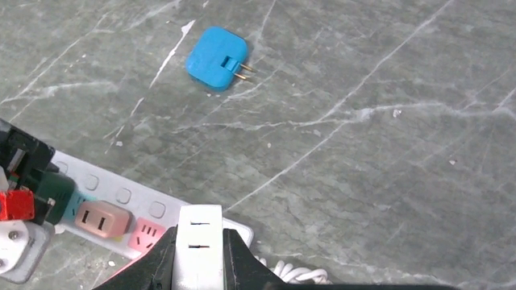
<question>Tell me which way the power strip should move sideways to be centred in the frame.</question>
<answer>Right</answer>
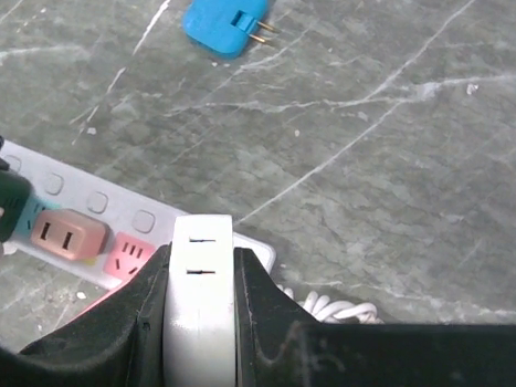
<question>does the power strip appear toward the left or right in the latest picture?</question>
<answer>Left</answer>
